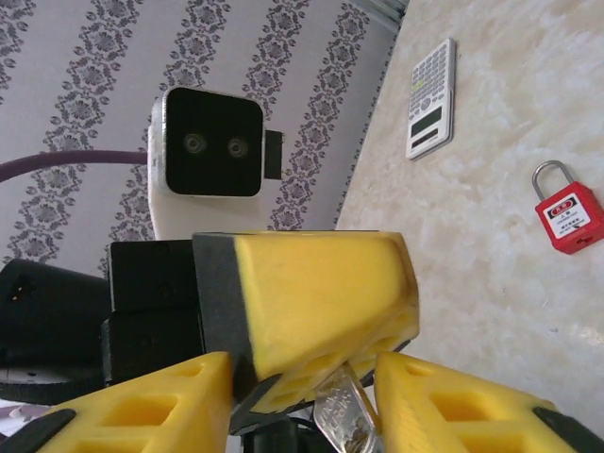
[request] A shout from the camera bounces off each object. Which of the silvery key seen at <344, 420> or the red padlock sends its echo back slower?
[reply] the red padlock
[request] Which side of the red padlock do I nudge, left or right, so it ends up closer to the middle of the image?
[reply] right
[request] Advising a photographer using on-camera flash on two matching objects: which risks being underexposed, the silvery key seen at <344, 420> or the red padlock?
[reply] the red padlock
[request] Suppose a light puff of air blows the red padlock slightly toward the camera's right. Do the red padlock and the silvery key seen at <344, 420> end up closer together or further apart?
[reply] further apart
